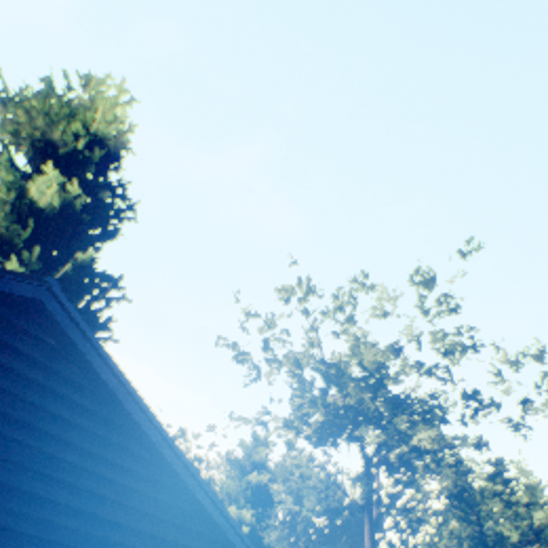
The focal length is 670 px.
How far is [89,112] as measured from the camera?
83.7ft

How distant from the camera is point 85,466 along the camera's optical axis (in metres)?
7.83

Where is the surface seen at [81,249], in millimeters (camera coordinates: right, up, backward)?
(-6404, 632, -22817)

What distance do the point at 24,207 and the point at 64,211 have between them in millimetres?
1323

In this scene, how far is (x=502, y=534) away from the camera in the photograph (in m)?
59.1

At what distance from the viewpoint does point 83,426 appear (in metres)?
7.86

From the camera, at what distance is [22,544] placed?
696 centimetres

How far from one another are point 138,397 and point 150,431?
543 millimetres

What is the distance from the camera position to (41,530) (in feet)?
23.6

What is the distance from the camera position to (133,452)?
8.54 meters

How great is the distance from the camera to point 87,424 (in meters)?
7.92

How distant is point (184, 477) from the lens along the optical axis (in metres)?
8.57

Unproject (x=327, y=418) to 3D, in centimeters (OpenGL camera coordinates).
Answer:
(291, -806, -3634)

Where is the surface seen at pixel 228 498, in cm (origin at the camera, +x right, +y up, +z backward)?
(-329, -1598, -4569)
